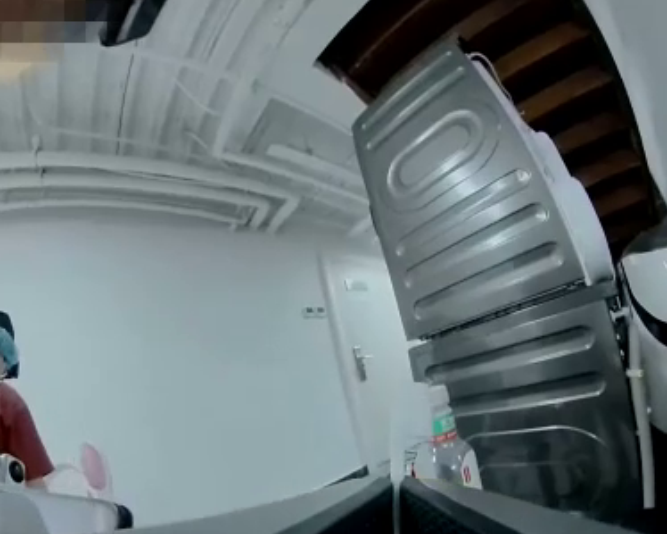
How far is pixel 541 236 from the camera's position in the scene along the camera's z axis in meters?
0.45

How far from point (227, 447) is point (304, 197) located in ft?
6.29

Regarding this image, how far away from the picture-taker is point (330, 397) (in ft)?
6.60

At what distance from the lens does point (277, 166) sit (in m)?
1.92

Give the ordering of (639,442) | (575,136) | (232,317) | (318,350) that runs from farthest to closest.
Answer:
1. (318,350)
2. (232,317)
3. (575,136)
4. (639,442)

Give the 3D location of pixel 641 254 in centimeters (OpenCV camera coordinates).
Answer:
(119.9, -15.0, 67.1)

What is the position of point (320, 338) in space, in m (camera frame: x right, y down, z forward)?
(-0.126, 0.592, 2.244)

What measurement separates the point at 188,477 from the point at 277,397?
79.4 centimetres

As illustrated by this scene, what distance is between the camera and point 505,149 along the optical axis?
21.44 inches

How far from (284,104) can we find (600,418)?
2.18 meters

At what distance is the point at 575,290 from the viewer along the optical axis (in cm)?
38.5

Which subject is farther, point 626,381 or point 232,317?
point 232,317

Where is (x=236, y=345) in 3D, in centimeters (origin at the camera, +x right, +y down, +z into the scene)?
(-70.2, 52.2, 186.3)

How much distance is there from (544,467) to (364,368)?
2038 millimetres

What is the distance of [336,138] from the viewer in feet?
6.93

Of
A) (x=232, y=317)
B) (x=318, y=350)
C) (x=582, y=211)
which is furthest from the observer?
(x=318, y=350)

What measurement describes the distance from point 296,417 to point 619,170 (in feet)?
9.19

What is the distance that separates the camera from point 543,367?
0.40 metres

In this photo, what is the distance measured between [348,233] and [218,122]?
1.62 metres

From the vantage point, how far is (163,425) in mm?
1371

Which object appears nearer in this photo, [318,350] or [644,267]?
[644,267]

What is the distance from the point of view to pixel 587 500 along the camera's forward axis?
0.24 metres

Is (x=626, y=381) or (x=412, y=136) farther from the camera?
(x=412, y=136)
